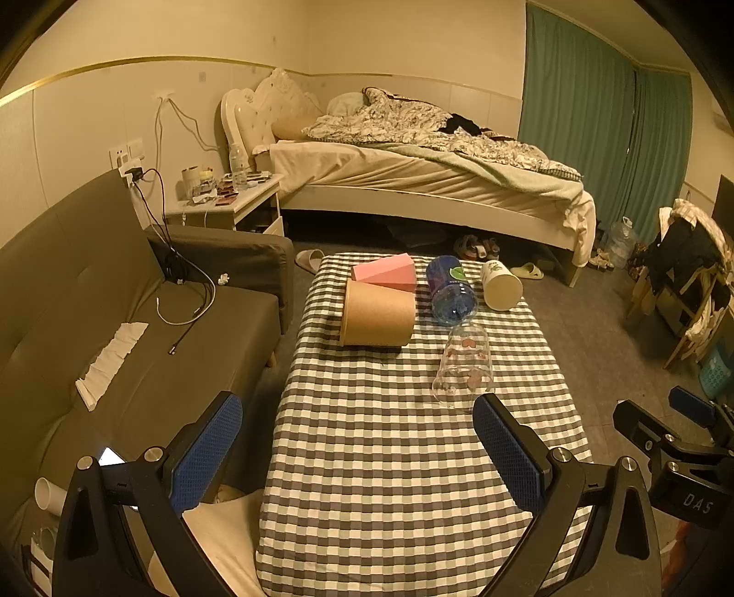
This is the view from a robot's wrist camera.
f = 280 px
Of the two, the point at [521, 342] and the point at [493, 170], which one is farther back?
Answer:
the point at [493, 170]
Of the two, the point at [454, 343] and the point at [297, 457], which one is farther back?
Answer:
the point at [454, 343]
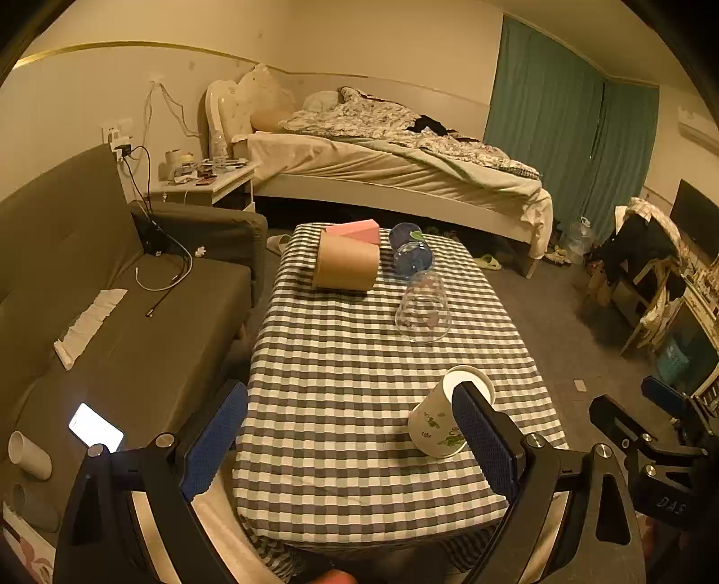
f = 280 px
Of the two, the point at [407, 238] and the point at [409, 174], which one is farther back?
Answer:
the point at [409, 174]
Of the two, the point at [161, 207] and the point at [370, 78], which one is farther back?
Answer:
the point at [370, 78]
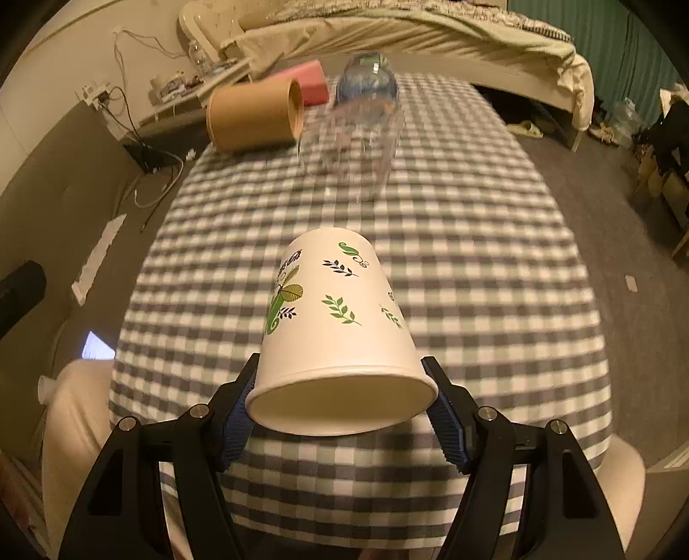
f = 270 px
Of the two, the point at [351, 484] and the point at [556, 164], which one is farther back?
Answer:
the point at [556, 164]
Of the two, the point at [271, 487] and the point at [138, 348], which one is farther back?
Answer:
the point at [138, 348]
